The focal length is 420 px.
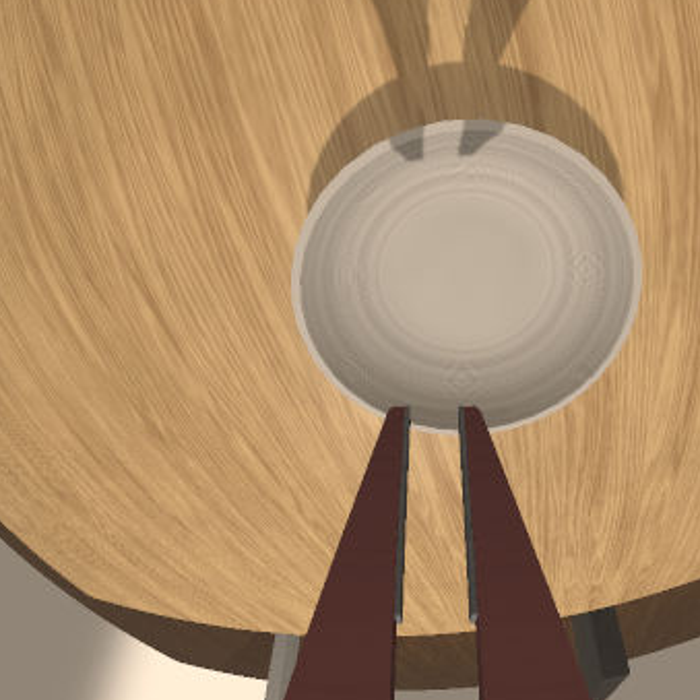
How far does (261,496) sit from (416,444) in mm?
113

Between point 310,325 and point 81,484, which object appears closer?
point 310,325

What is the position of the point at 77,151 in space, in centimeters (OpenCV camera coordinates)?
(-12.3, -8.1, 14.6)

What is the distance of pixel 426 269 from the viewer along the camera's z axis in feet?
0.489

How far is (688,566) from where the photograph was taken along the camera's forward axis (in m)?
0.274

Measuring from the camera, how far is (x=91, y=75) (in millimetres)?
127

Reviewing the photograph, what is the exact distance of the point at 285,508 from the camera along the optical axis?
0.856 ft

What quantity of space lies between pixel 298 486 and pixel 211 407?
0.230 feet

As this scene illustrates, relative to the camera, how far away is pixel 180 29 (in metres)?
0.115

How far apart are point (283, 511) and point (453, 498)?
0.109 metres

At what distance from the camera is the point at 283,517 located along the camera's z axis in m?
0.268

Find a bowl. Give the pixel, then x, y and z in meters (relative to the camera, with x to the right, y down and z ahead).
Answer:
(467, 275), at (0.042, -0.027, 0.147)

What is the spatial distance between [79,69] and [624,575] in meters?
0.496

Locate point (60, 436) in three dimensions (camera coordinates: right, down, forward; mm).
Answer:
(-223, 65, 270)

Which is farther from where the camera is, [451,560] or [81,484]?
[81,484]

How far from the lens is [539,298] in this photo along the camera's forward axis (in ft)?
0.483

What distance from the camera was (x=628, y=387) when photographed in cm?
16.8
